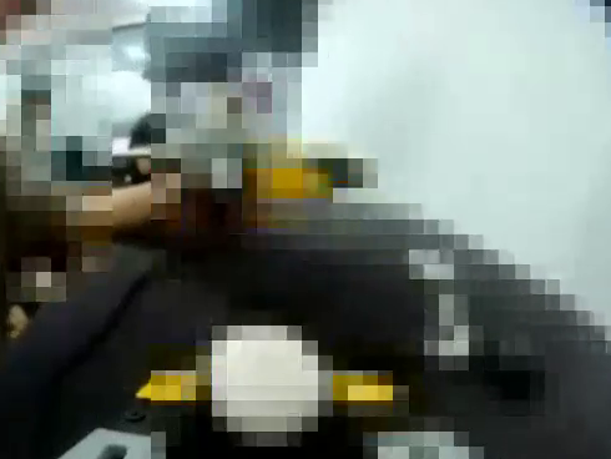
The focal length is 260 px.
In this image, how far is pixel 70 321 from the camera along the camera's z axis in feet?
0.371

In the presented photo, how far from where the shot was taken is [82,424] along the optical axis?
57 mm

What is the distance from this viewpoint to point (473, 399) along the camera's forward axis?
0.328 feet

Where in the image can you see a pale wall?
[493,104]

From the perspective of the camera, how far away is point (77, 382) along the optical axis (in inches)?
3.05
